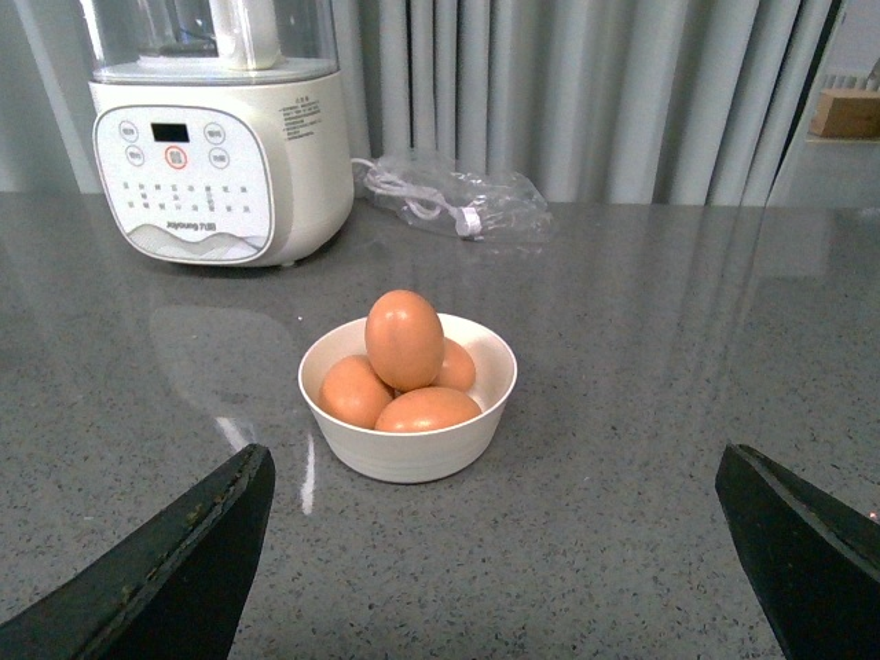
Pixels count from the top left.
[request] If we only count the gripper's forward direction, how far is the white bowl located at <409, 455> from the fingertips? Reply in plain English.
[reply] Looking down the gripper's axis, the fingertips are behind the white bowl located at <409, 455> by 0.127 meters.
[request] Quick one: lateral offset from the jaws to the white bowl located at <409, 455>? Reply in plain English.
[reply] Laterally, the white bowl located at <409, 455> lies away from the gripper tips by 0.024 meters to the left.
